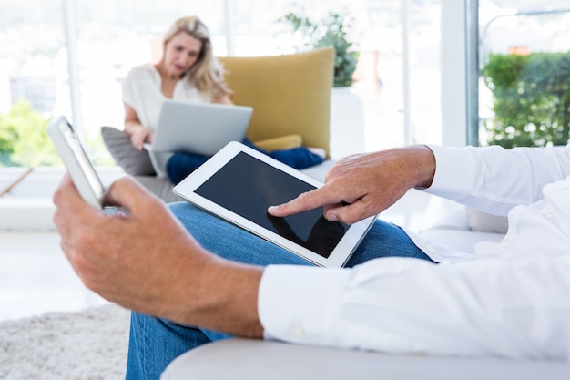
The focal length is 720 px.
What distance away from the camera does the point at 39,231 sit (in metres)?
3.76

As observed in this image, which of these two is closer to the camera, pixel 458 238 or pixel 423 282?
pixel 423 282

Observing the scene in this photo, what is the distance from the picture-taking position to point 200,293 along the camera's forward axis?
0.59 m

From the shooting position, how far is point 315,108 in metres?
3.28

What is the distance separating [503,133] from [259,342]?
3.34 metres

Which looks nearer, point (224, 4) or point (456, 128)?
point (456, 128)

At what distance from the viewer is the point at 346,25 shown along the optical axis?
469 cm

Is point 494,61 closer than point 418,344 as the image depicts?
No

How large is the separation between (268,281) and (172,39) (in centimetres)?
279

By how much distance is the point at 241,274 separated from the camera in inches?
24.0

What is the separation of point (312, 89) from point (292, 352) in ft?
9.20

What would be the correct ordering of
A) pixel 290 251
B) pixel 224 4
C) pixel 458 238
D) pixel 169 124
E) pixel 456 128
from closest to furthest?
pixel 290 251, pixel 458 238, pixel 169 124, pixel 456 128, pixel 224 4

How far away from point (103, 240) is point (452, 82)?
345 cm

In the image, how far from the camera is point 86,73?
202 inches

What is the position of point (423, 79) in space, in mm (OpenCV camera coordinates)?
(926, -735, 4809)

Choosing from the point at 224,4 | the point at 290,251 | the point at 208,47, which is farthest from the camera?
the point at 224,4

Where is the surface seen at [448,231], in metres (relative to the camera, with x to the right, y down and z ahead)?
(0.39, 0.10, 1.72)

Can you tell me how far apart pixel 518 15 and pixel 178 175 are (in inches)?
79.8

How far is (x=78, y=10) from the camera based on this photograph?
16.8 ft

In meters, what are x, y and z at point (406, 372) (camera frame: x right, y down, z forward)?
(0.09, 0.13, 0.51)

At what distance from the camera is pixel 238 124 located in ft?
8.80

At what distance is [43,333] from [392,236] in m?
1.38

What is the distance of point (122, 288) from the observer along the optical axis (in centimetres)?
60
